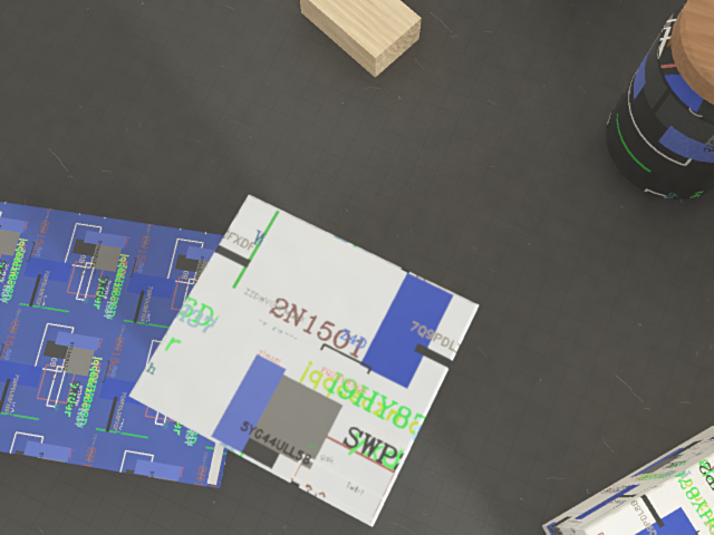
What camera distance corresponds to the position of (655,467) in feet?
1.23

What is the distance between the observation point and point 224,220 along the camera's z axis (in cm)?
44.4

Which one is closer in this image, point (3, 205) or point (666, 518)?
point (666, 518)

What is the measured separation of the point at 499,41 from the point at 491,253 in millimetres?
138

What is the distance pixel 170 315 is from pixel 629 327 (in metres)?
0.24

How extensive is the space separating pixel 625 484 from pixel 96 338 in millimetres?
269

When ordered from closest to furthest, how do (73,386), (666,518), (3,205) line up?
(666,518) < (73,386) < (3,205)

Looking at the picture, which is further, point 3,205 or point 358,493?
point 3,205

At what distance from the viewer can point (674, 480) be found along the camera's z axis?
0.32 metres

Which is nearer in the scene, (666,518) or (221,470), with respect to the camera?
(666,518)

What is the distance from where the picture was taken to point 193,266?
39.8 centimetres

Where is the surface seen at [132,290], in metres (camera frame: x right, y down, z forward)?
(-0.114, 0.012, 0.395)

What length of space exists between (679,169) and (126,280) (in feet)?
0.96

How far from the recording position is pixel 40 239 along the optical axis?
0.40m

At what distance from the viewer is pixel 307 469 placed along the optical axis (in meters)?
0.21

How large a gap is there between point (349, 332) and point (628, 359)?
0.826 ft

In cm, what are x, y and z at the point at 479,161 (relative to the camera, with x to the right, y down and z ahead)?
(7.1, -6.2, 45.4)

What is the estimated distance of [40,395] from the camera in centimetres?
37.9

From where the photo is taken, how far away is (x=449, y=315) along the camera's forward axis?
0.716ft

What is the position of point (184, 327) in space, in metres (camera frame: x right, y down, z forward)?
(-0.048, 0.017, 0.218)

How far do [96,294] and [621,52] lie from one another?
1.109ft

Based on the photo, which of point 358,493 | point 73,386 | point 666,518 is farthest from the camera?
point 73,386

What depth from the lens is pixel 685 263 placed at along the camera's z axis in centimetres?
43.4
